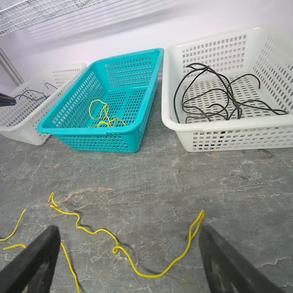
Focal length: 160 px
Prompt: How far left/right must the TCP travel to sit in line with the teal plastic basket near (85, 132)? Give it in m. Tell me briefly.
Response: I'd say 0.081m to the left.

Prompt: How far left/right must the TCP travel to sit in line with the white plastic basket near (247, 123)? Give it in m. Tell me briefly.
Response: I'd say 0.167m to the right.

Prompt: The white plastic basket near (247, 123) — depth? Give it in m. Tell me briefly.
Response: 0.228m from the camera.

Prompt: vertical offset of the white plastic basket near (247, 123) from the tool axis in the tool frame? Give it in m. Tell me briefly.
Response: That's 0.004m up, gripper frame.

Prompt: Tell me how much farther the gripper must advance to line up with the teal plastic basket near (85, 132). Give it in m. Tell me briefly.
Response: Estimated 0.232m.

